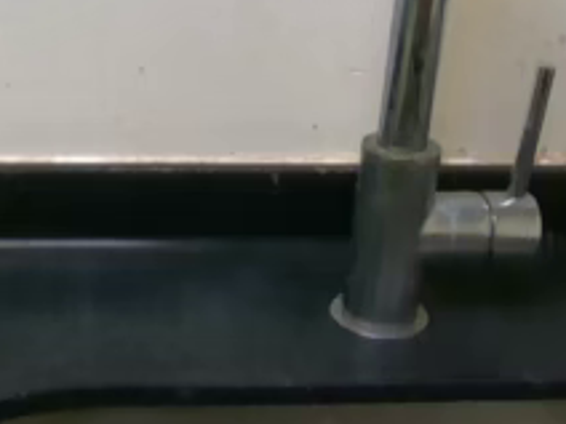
From this vantage point, how far off is the spot at pixel 489,38? Give it in cm. Roughly is fine. Tell me briefly. Answer: Seen from the camera, the spot at pixel 489,38 lies at a depth of 49 centimetres.
From this vantage point, how far off is the spot at pixel 316,257? Give it in cm. Roughly is fine. Tell me briefly. Answer: Seen from the camera, the spot at pixel 316,257 lies at a depth of 49 centimetres.
From this vantage point, how far off is the spot at pixel 503,358? Give it in cm. Roughly is fine. Tell me briefly. Answer: Seen from the camera, the spot at pixel 503,358 lies at a depth of 42 centimetres.
